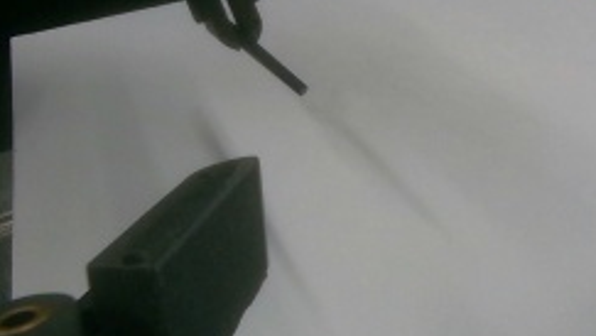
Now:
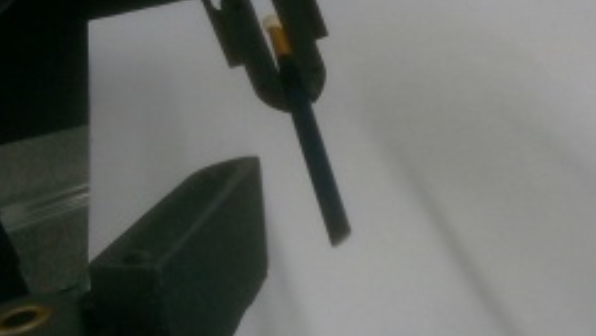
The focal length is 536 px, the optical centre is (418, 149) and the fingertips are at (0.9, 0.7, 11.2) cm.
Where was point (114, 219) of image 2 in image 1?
[41, 246]
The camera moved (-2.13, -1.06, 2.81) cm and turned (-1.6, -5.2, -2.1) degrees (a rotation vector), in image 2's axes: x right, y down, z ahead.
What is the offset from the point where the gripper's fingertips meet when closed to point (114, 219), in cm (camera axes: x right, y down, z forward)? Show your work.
Match in image 1: (41, 246)
Lens distortion: small
With the camera's turn undone = (41, 246) rotated by (1.6, 5.2, 2.1) degrees = (108, 213)
Disparity in x = 108 − 114 = -6 px, too small to triangulate
Depth ≈ 28.1 cm
Right of the camera ≈ -16.1 cm
Down from the camera ≈ 3.7 cm
From the fingertips = (right, down, depth) − fingertips = (-16.1, 3.7, 28.1) − (0.9, 0.7, 11.2) = (-17.0, 3.0, 16.9) cm
Would the fingertips close on that exact spot? no
